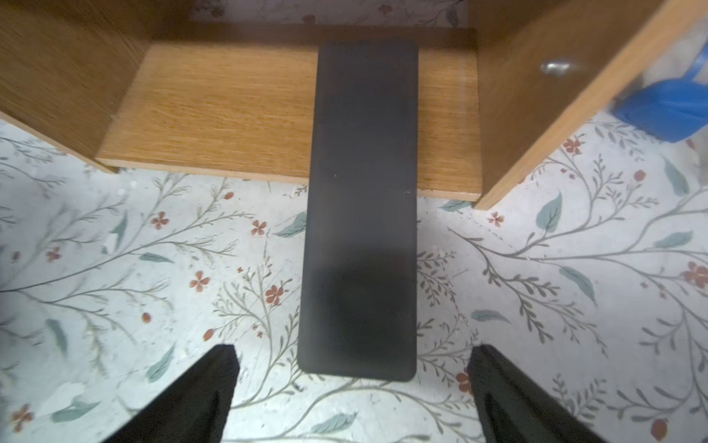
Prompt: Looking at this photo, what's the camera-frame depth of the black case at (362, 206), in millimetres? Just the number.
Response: 162

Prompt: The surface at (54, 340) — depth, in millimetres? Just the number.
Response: 191

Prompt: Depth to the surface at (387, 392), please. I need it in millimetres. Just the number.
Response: 167

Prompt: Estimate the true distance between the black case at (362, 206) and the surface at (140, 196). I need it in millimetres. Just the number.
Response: 199

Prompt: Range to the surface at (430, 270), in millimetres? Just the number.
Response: 188

